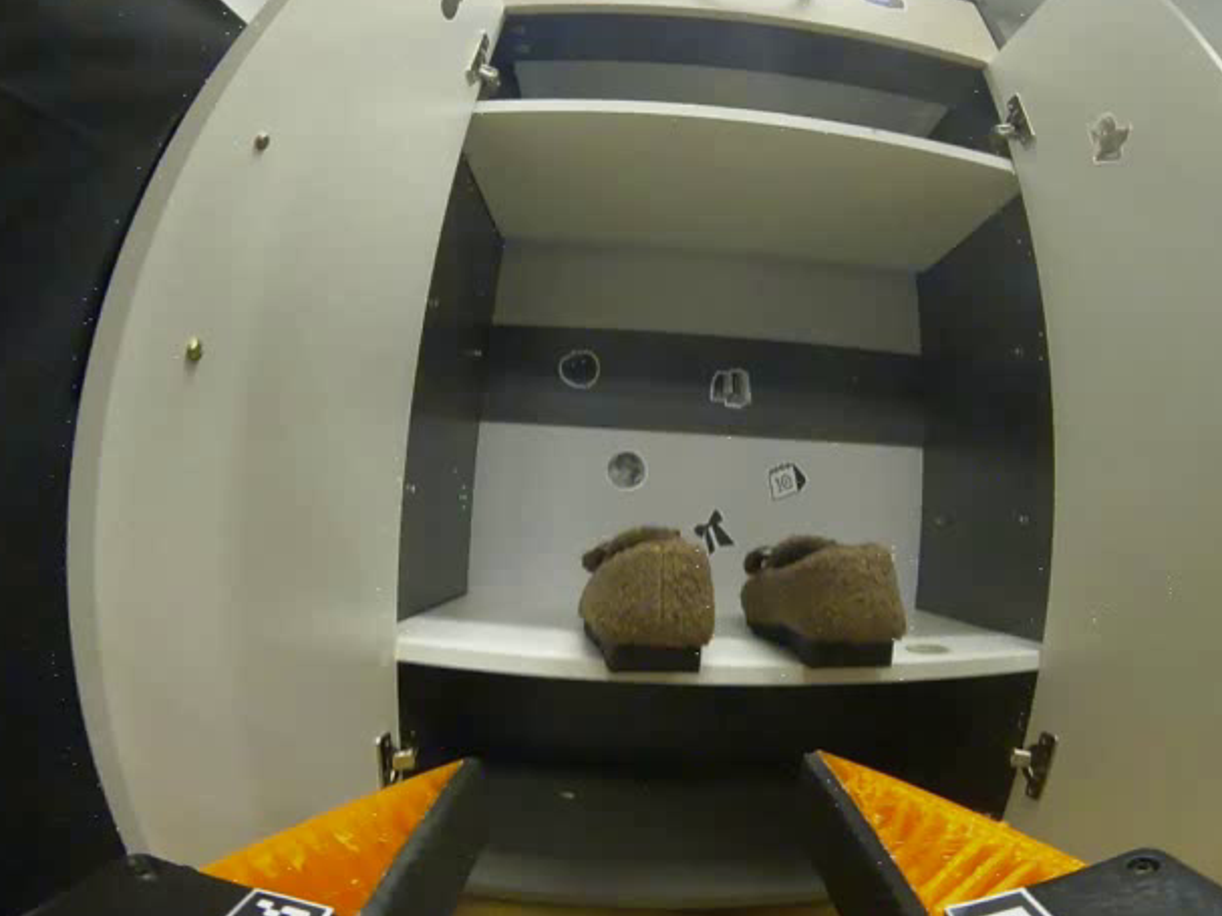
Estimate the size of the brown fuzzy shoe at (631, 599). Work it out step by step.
True size ~ 8.2 cm
Opposite edges: (580, 599), (713, 599)
Size in pixels = 713 - 580 = 133 px
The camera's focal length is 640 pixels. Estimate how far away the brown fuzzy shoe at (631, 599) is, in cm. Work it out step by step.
Distance from the camera = focal length * true size / size in pixels = 640 * 8.2 / 133 = 39.5 cm
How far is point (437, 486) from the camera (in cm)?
55.7
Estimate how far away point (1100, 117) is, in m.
0.306
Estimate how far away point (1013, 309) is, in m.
0.488
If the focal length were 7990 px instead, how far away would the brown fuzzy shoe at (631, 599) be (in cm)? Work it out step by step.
Distance from the camera = focal length * true size / size in pixels = 7990 * 8.2 / 133 = 492.6 cm
